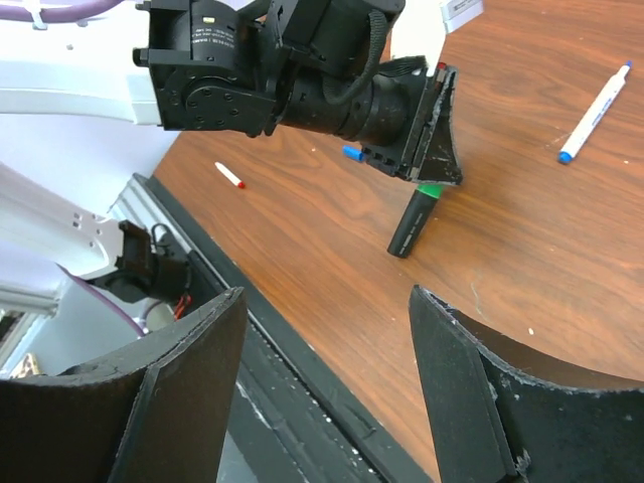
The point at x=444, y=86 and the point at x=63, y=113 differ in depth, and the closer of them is the point at x=63, y=113.
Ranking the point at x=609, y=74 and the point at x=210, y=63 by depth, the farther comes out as the point at x=609, y=74.
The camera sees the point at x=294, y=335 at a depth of 0.477m.
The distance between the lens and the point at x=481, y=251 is 0.395m.
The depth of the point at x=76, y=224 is 0.414m.
